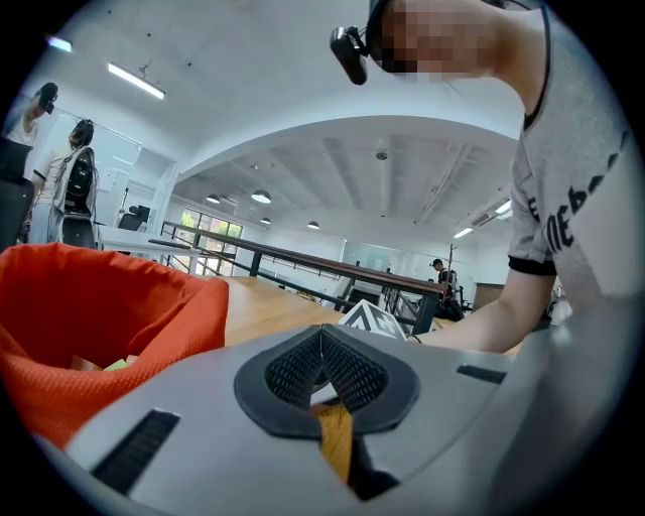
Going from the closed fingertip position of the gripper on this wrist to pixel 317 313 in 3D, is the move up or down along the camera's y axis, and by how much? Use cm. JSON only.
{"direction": "down", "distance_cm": 21.3}

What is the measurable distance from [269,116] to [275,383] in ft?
7.163

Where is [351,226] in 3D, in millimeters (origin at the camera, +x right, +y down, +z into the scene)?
(1056, -963, 5243)

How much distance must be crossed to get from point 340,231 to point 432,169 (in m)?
3.429

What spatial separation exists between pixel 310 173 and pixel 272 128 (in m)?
2.533

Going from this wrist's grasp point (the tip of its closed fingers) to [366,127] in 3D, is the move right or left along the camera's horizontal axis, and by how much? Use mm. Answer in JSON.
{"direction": "right", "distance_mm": 364}

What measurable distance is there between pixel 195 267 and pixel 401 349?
1.944m

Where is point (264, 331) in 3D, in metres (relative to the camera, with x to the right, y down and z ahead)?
(-0.166, 0.228, 0.402)

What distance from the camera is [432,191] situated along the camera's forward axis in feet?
9.952

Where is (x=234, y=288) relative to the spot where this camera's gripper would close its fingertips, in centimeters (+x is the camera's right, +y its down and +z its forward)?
(-43.3, 12.0, 56.2)

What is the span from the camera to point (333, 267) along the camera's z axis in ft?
2.923

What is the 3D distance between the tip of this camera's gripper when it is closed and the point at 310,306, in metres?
0.645

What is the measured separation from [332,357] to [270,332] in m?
0.391

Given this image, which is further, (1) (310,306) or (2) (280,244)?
(2) (280,244)

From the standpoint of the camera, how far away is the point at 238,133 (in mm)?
1579

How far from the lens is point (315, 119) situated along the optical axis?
1.077 meters

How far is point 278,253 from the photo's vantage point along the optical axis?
3.516 feet

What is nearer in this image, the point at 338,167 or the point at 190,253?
the point at 190,253

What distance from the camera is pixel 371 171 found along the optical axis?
3068mm

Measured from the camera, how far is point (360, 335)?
0.089 m

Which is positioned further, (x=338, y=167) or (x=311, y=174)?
(x=311, y=174)

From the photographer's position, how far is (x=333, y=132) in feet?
3.795

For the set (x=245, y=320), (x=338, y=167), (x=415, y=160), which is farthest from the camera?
(x=338, y=167)

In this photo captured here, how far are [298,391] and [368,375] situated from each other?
46mm

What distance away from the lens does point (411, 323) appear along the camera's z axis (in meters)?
0.734

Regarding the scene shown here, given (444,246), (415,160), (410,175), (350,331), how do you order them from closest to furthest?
1. (350,331)
2. (415,160)
3. (410,175)
4. (444,246)

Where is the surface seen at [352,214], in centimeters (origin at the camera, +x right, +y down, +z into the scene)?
(110.7, -141.0, 527.0)
